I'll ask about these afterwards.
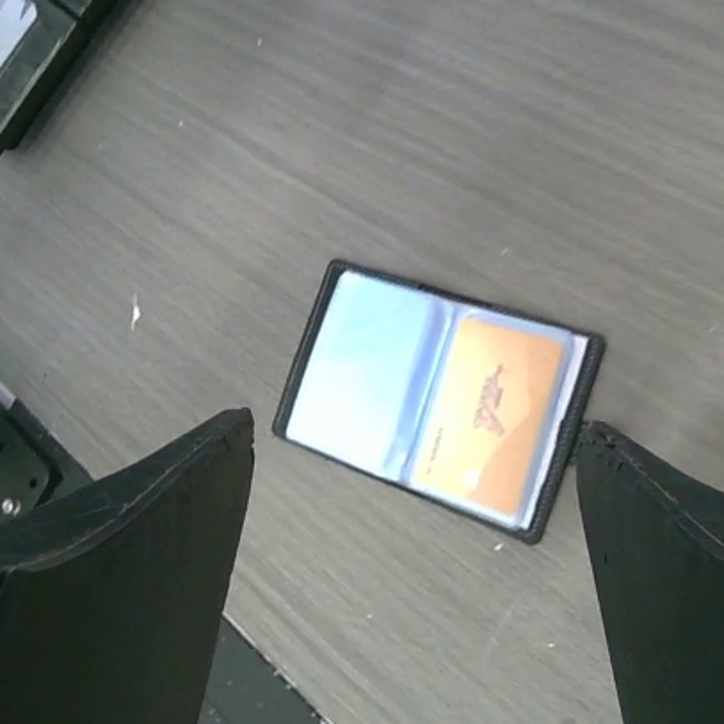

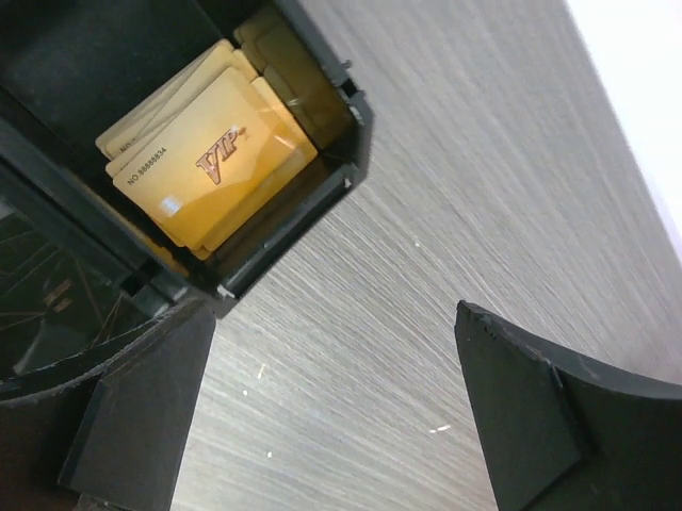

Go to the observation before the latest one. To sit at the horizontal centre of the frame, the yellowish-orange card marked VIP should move left.
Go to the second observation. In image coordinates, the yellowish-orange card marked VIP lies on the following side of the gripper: left.
